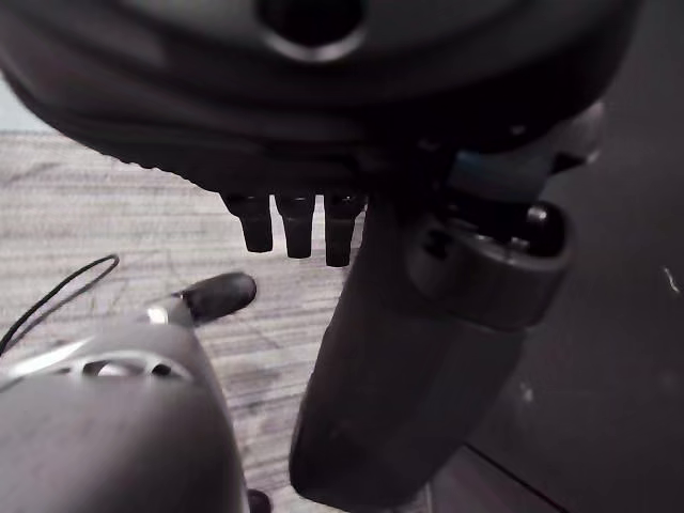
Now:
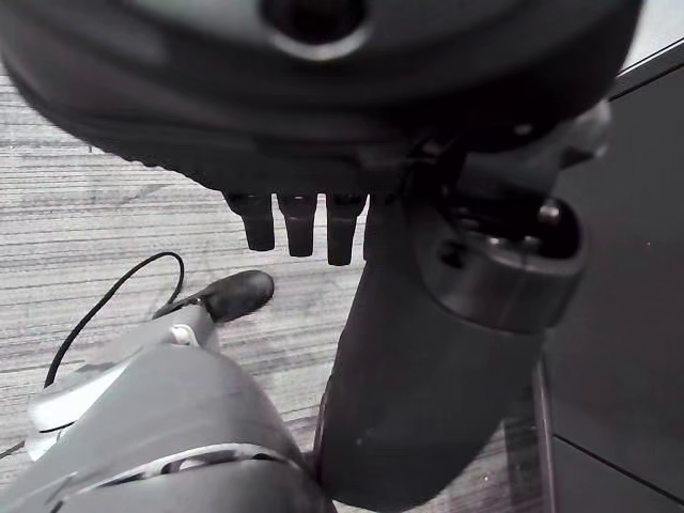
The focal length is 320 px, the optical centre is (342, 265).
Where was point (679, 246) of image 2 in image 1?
out of view
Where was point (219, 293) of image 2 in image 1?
on the gripper
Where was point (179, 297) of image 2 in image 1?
moved
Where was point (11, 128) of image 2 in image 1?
hidden
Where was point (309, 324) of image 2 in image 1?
moved
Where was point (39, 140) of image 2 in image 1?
hidden
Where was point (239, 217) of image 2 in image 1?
moved
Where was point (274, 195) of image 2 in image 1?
on the gripper
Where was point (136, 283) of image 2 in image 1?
moved
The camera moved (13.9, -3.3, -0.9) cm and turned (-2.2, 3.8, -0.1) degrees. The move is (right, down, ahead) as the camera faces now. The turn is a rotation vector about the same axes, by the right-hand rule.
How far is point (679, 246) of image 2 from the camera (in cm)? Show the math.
Match in image 1: out of view, so can't triangulate
Depth by eye ~ 48.9 cm
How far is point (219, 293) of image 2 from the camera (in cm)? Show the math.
Match in image 1: it moves with the camera, so can't triangulate
Depth by eye ~ 6.1 cm
